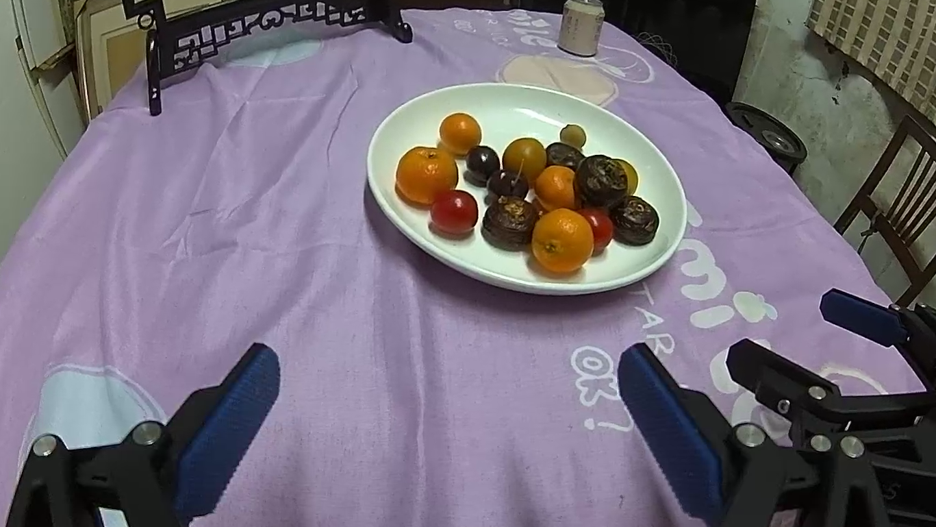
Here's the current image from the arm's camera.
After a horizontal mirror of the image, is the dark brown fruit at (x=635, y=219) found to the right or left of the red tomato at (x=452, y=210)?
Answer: Left
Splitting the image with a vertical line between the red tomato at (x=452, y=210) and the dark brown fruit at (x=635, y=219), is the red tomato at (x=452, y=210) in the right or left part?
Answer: Left
